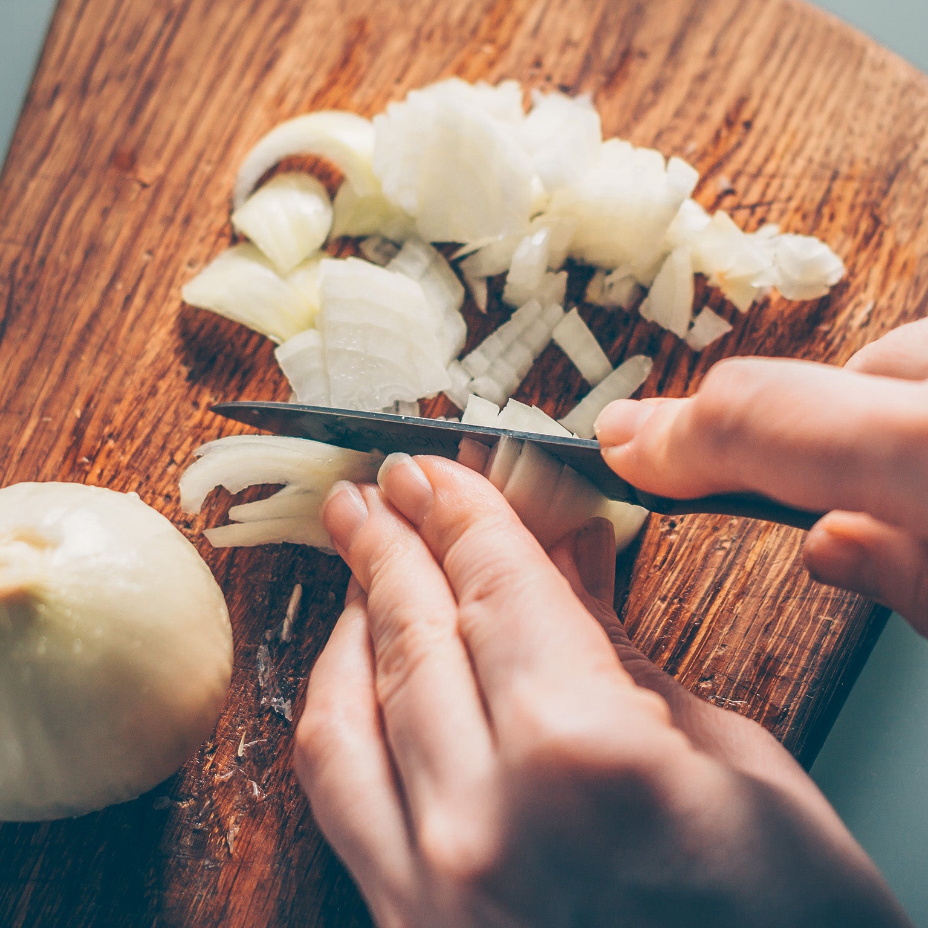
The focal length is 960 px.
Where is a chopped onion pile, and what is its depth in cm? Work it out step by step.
Location: (496, 231)
Opposite edges: (184, 295), (827, 246)
Apparent span = √((827 − 184)² + (295 − 246)²) = 645 px
Physical span ≈ 15.9 cm
Depth = focal length × physical span ÷ apparent span = 960 × 15.9 ÷ 645 = 23.7 cm
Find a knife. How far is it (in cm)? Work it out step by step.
Location: (454, 431)
Opposite edges: (216, 407), (820, 516)
Apparent span = √((820 − 216)² + (516 − 407)²) = 614 px
Physical span ≈ 12.9 cm
Depth = focal length × physical span ÷ apparent span = 960 × 12.9 ÷ 614 = 20.2 cm
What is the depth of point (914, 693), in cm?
26.8
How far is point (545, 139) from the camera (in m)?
0.240
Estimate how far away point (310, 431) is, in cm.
21.4
